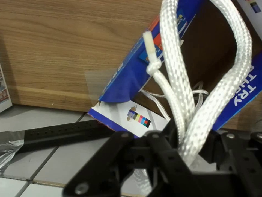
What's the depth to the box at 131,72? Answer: About 11.6 inches from the camera.
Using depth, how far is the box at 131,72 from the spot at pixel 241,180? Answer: Looks like 9.1 inches.
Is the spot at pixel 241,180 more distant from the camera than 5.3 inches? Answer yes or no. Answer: No.
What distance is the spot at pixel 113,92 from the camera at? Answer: I'd estimate 12.0 inches.
